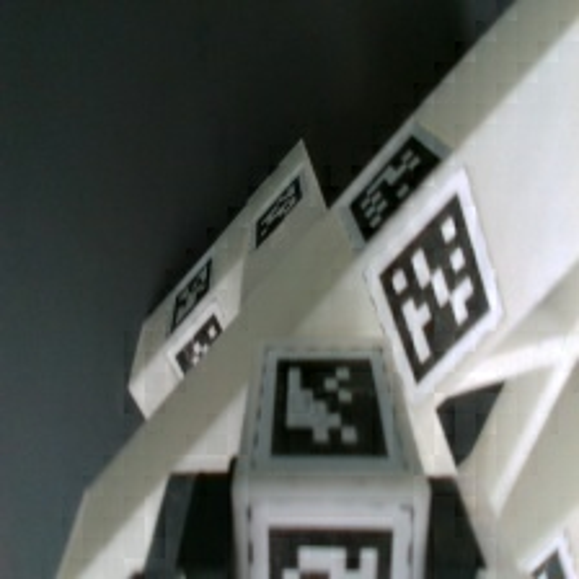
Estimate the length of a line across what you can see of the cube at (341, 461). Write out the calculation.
True span ≈ 2.8 cm
Edge pixels: (239, 461), (414, 461)
Span in pixels = 414 - 239 = 175 px
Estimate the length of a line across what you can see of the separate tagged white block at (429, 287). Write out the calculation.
True span ≈ 2.7 cm
Edge pixels: (375, 302), (492, 270)
Span in pixels = sqrt((492 - 375)^2 + (302 - 270)^2) = 121 px
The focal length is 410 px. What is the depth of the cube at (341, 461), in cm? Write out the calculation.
Depth = focal length * true span / span in pixels = 410 * 2.8 / 175 = 6.6 cm
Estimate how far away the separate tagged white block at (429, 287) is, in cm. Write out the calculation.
Depth = focal length * true span / span in pixels = 410 * 2.7 / 121 = 9.1 cm
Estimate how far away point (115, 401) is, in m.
0.206
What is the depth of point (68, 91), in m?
0.175
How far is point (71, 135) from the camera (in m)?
0.179
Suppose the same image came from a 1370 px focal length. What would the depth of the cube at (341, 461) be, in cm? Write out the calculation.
Depth = focal length * true span / span in pixels = 1370 * 2.8 / 175 = 21.9 cm
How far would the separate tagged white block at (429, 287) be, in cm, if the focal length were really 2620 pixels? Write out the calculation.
Depth = focal length * true span / span in pixels = 2620 * 2.7 / 121 = 58.5 cm
